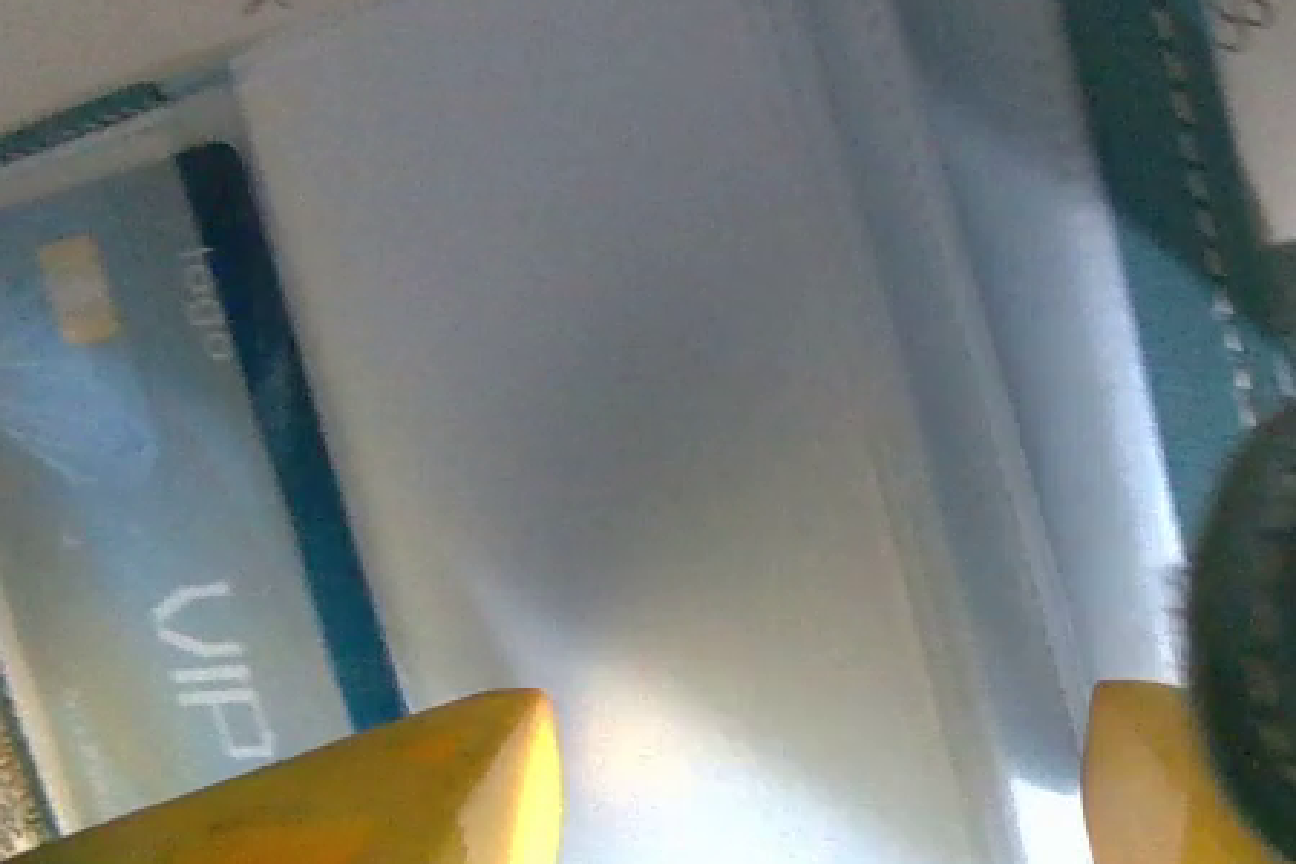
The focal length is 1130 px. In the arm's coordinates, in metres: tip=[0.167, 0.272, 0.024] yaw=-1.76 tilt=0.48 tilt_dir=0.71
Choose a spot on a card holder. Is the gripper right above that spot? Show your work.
Card holder: pixel (1162, 33)
Going straight down, the gripper lands at: (845, 717)
Gap right in the image ≈ 0.025 m
Gap up in the image ≈ 0.058 m
Image right, in the arm's axes = (cos(yaw), sin(yaw)) = (cos(-1.76), sin(-1.76)) = (-0.188, -0.982)
Image up, in the arm's axes = (-sin(yaw), cos(yaw)) = (0.982, -0.188)
Move = gap right × image right + gap up × image up = 0.025 × (-0.188, -0.982) + 0.058 × (0.982, -0.188) = (0.052, -0.035) m
Goal = tip + move = (0.167, 0.272) + (0.052, -0.035) = (0.219, 0.237) m
Length of the move = √(0.052² + (-0.035)²) = 0.063 m
Lined up (within 0.02 m)? 0.063 ≥ 0.02, so no
